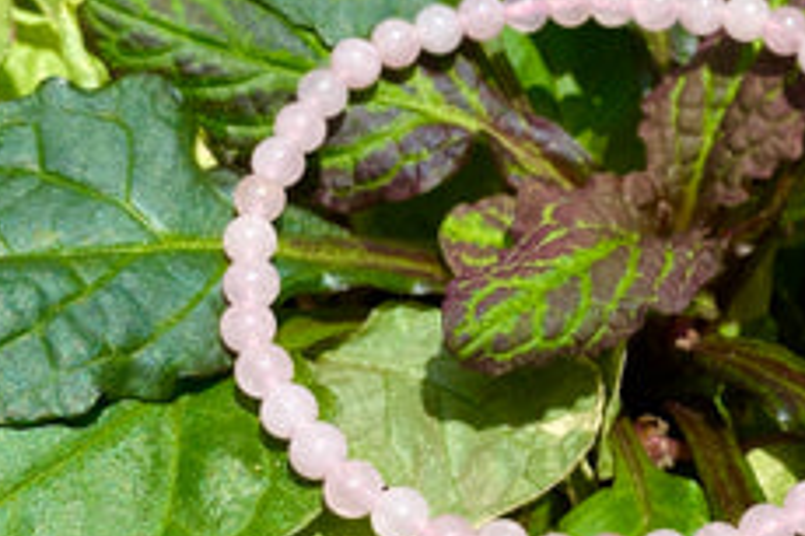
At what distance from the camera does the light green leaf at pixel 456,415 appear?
Approx. 21.7 cm.
